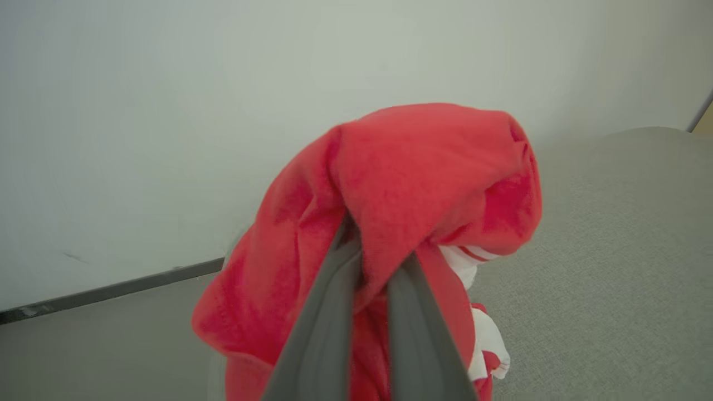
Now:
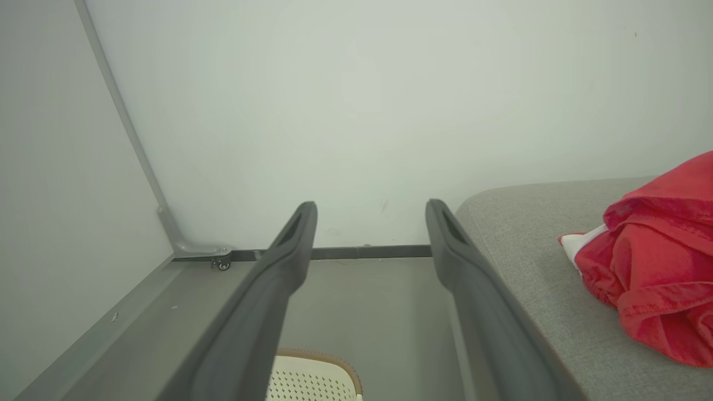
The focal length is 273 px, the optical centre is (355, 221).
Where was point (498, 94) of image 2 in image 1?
[307, 96]
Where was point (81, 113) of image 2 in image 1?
out of view
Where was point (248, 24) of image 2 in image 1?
out of view
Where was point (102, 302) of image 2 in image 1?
out of view
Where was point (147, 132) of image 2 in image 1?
out of view
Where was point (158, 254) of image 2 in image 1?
out of view
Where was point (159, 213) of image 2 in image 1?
out of view
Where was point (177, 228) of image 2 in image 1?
out of view
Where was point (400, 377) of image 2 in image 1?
out of view
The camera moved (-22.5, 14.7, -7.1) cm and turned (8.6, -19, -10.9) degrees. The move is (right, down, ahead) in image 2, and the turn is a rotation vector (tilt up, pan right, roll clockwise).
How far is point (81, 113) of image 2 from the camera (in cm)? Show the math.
In image 1: out of view, so can't triangulate
Depth by eye ~ 74.4 cm
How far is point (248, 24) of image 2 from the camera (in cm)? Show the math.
In image 1: out of view, so can't triangulate
Depth by eye ~ 68.7 cm
